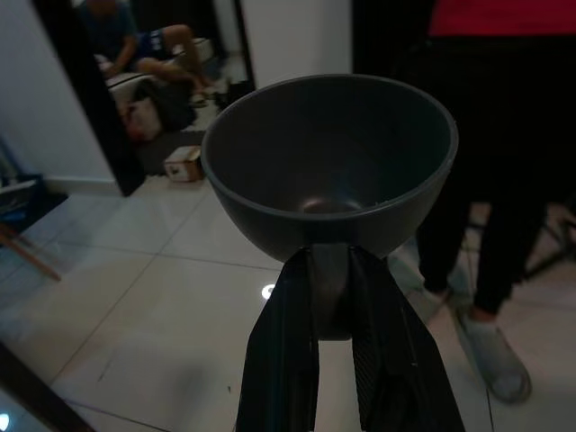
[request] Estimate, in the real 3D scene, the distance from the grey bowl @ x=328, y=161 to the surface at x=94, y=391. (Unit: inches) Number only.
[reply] 41.6
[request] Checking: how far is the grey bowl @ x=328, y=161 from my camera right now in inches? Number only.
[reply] 6.7
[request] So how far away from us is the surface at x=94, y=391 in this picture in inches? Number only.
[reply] 37.8
